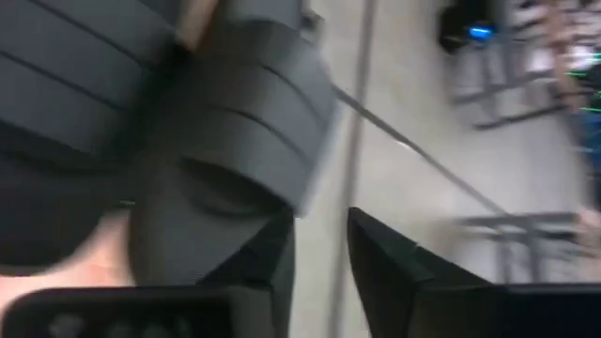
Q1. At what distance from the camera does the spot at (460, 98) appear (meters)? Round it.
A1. Maybe 3.02 meters.

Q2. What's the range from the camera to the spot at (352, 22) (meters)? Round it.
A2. Roughly 2.21 meters from the viewpoint.

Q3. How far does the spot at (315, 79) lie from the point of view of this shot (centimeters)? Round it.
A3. Maybe 16 centimeters.

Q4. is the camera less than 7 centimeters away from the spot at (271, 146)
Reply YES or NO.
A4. NO

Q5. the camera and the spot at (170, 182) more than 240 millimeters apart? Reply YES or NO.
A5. NO

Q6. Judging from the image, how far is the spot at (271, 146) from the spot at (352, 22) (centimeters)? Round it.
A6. Estimated: 235 centimeters.

